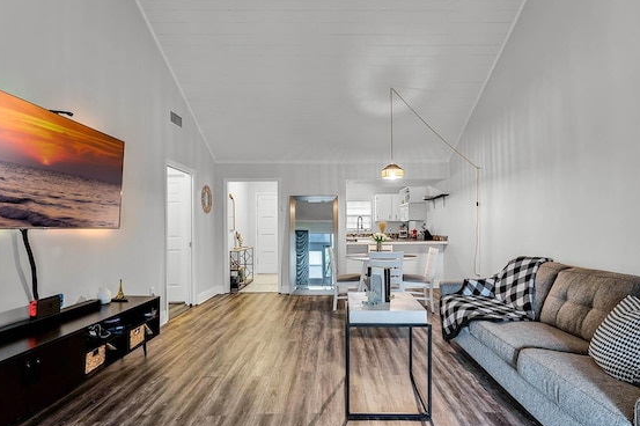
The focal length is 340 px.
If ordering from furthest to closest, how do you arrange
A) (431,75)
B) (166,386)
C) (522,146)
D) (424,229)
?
(424,229) → (431,75) → (522,146) → (166,386)

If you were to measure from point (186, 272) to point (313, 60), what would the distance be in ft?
11.9

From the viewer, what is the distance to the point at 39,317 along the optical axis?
2.49m

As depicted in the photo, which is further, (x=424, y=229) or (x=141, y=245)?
(x=424, y=229)

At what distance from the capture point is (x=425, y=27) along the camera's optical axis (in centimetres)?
413

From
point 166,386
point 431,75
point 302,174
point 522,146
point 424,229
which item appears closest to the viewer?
point 166,386

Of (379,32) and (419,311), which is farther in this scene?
(379,32)

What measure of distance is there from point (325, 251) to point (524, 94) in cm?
403

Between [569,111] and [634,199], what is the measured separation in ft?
3.49

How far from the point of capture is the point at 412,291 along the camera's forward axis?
20.4 feet

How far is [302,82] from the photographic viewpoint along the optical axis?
16.0 ft

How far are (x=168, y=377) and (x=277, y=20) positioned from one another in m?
3.90

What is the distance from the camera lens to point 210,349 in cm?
351

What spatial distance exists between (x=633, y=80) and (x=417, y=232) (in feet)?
18.3

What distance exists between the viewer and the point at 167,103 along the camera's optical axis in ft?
15.4

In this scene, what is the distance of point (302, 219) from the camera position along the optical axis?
648cm

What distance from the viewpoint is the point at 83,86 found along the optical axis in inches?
125

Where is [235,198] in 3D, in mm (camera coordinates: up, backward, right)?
(327, -8171, -1952)

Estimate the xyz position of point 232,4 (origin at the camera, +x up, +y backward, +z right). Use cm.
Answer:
(235, -402, -98)

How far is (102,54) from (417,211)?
6.33m

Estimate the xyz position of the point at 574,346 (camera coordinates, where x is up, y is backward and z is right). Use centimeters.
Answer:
(-90, -219, 171)

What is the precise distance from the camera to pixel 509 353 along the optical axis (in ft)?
7.38

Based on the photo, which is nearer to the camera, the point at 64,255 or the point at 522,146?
the point at 64,255
